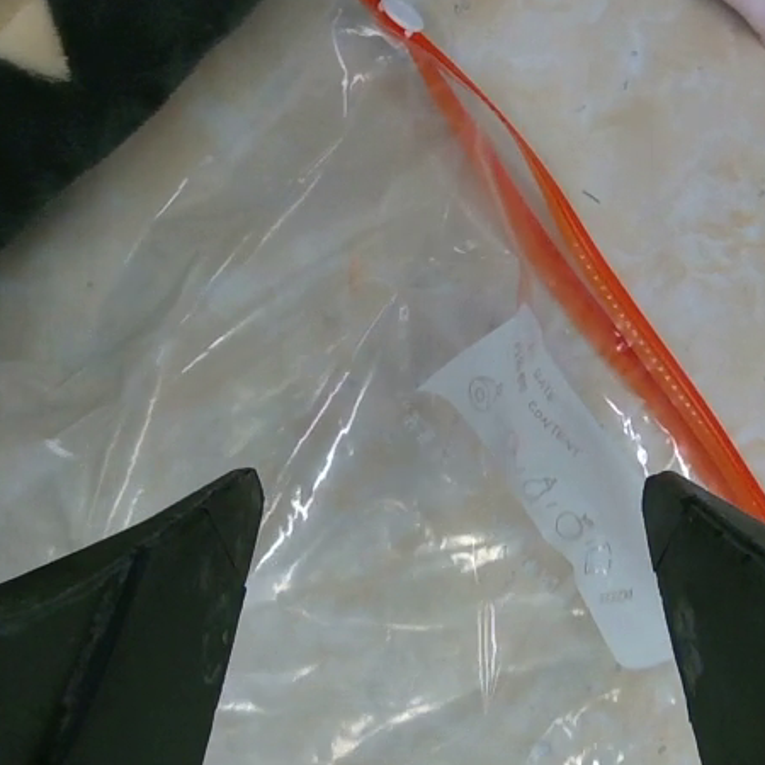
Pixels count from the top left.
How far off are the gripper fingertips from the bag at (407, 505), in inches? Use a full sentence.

The distance from the fingertips to the bag at (407, 505) is 3.7 inches.

